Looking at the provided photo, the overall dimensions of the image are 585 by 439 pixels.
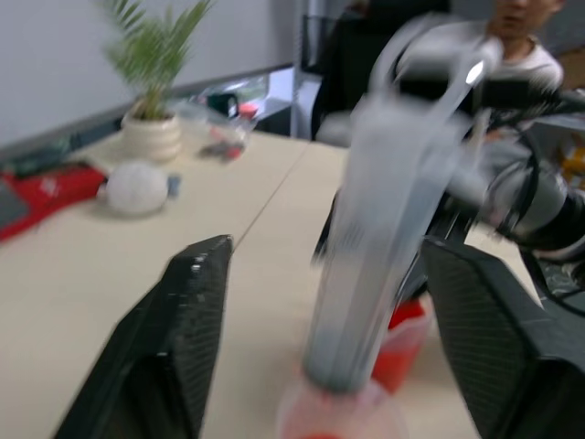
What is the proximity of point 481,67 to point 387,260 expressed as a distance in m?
0.103

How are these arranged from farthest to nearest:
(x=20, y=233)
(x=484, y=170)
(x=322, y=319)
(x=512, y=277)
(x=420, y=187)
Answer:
(x=20, y=233), (x=484, y=170), (x=322, y=319), (x=420, y=187), (x=512, y=277)

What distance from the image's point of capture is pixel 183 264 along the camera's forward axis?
78 millimetres

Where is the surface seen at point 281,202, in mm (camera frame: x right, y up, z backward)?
(-16, 28, -572)

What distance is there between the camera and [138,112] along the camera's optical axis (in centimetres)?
62.0

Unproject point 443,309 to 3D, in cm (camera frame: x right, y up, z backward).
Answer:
(3.8, -2.2, -9.0)

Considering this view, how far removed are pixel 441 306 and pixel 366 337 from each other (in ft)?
0.212

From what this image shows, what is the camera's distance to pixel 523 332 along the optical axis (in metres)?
0.060

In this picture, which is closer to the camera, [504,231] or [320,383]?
[320,383]

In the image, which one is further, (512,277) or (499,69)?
(499,69)

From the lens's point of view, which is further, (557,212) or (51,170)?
(51,170)

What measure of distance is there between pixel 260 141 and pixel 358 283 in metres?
0.680

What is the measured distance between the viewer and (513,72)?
16.2 cm

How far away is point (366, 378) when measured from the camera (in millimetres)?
166

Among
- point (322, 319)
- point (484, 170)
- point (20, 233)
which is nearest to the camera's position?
point (322, 319)

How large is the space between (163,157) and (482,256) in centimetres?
62.7

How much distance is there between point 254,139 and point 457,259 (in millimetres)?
739

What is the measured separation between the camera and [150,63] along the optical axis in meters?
0.549

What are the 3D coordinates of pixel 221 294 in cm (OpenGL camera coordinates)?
(-1.8, -1.9, -9.3)

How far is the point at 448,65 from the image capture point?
0.167 meters

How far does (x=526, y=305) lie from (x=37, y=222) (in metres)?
0.542

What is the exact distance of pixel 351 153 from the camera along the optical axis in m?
0.124

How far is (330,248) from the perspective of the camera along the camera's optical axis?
0.451 feet
